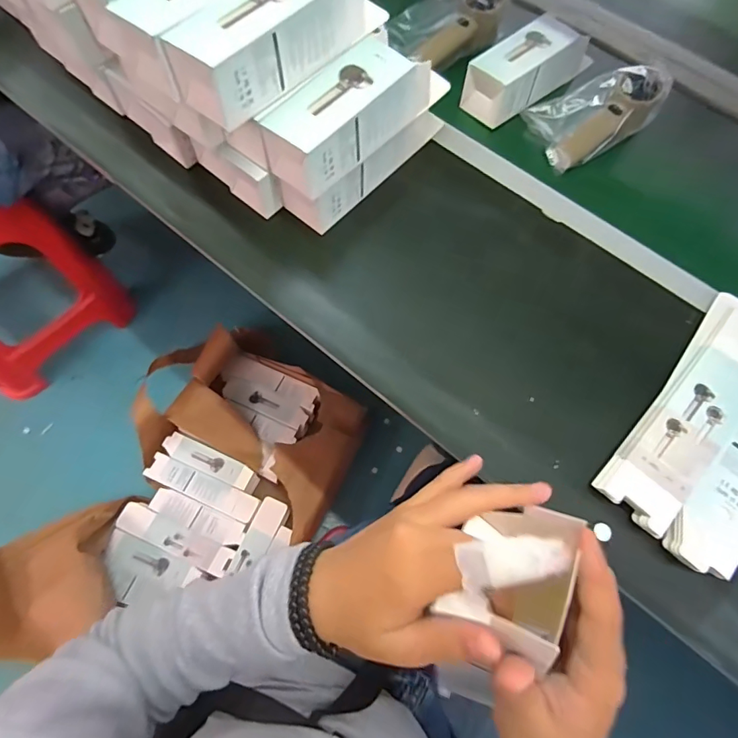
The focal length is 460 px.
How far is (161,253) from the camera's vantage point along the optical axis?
4.010ft

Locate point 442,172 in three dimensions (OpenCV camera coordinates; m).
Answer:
(0.091, -0.244, 0.567)

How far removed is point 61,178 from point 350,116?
0.691 m

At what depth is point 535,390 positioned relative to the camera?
461 millimetres

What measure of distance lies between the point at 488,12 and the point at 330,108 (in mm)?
363

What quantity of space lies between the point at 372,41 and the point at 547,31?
0.931 ft

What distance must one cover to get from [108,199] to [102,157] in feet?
2.567

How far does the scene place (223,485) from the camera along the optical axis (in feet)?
3.438

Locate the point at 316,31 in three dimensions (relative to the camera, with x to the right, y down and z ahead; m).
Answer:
(-0.048, -0.306, 0.415)

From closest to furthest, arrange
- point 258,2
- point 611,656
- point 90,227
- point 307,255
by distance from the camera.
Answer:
point 611,656
point 258,2
point 307,255
point 90,227

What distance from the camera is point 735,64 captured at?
1017 millimetres

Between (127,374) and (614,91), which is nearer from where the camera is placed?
(614,91)

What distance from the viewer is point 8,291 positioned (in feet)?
4.295

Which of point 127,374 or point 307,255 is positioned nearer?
point 307,255

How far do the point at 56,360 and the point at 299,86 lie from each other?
1058mm

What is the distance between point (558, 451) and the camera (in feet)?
1.431

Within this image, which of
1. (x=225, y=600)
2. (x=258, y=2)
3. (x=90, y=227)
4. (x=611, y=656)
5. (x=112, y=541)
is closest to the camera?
(x=611, y=656)

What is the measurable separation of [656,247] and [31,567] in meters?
1.757

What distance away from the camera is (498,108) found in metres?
0.574

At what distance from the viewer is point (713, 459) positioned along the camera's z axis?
414 millimetres

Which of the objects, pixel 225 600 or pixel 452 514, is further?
pixel 225 600

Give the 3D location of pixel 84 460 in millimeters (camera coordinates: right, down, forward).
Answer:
(-843, 271, 1354)

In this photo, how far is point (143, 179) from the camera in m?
0.531
